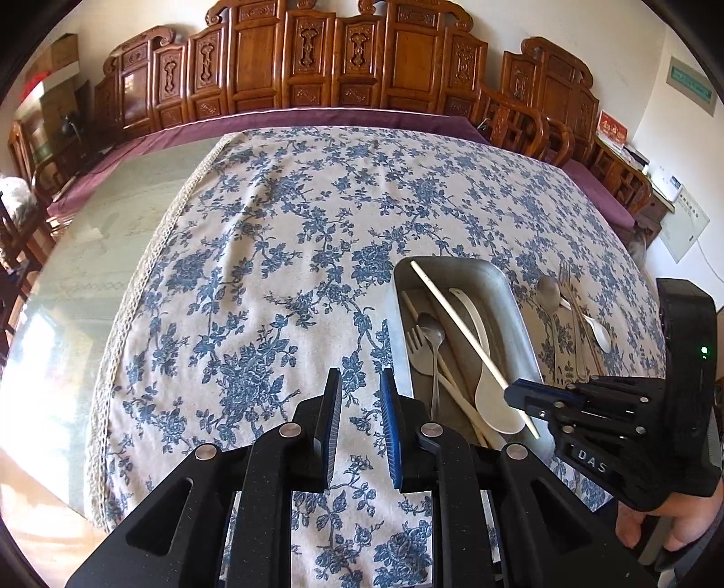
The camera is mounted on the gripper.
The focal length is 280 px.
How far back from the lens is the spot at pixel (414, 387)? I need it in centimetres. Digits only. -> 24.5
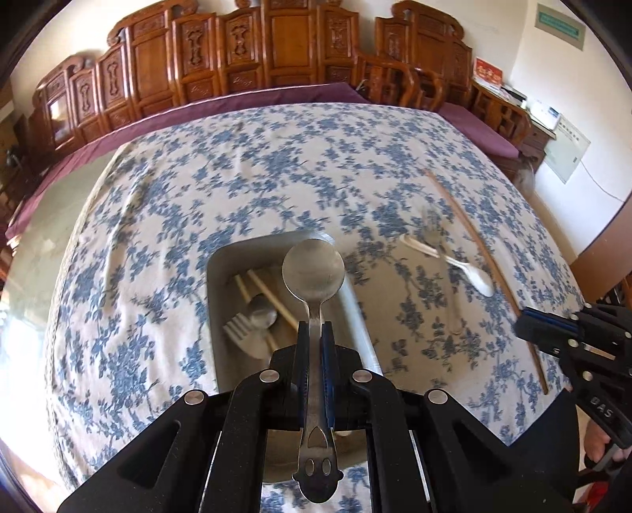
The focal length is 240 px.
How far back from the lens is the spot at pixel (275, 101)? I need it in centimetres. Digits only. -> 81.8
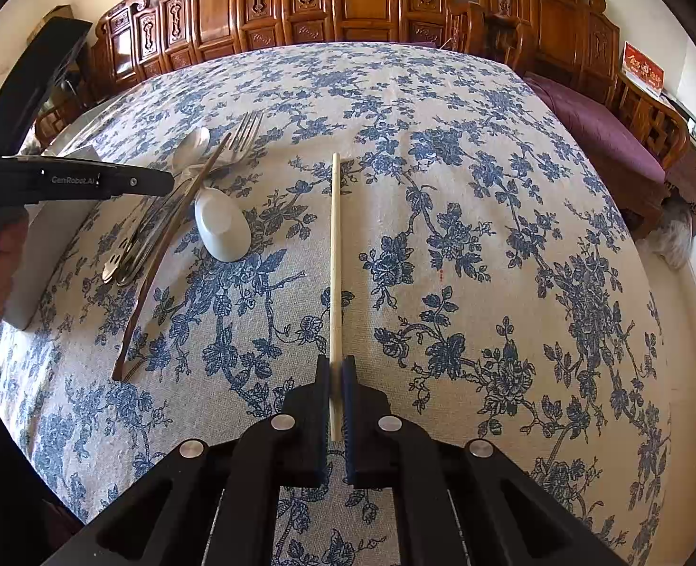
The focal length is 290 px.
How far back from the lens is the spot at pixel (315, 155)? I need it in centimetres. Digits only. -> 22.0
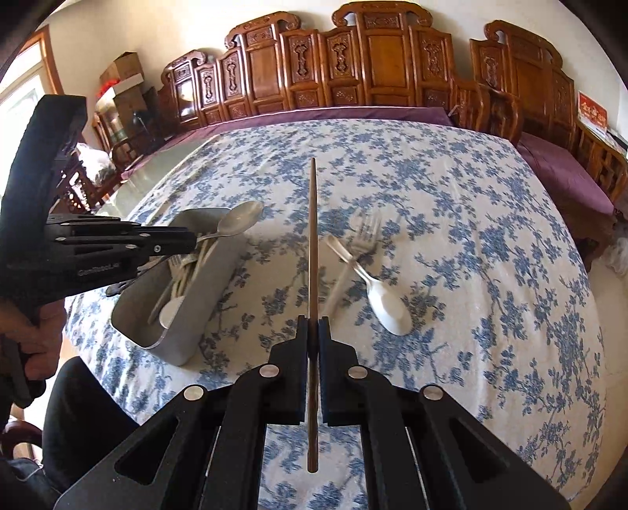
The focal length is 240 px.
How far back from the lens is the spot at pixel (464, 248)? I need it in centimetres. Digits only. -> 26.4
